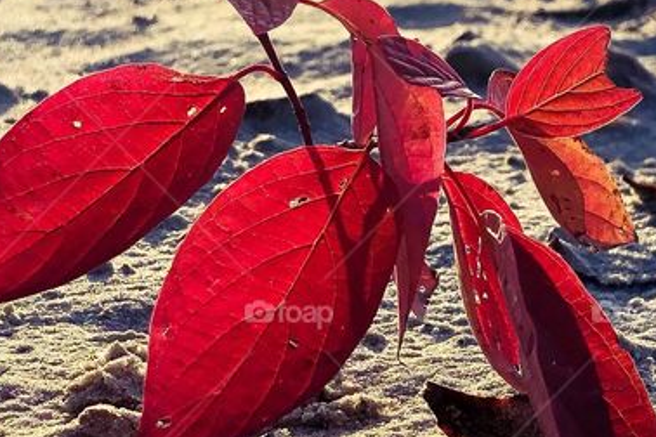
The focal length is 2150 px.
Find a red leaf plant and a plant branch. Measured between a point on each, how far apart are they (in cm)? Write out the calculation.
Red leaf plant: pixel (301, 198), depth ≈ 32.7 cm
Plant branch: pixel (287, 87), depth ≈ 33.4 cm
Gap across the image ≈ 1.7 cm
Depth gap = 33.4 - 32.7 = 0.7 cm
Total distance = √(gap across the image² + depth gap²) = √(1.7² + 0.7²) = 1.8 cm
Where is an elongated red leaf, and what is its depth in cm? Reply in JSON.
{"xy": [564, 387], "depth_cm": 32.5}
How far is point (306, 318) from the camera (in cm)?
32.2
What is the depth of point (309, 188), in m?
0.328
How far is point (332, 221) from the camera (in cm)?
32.6
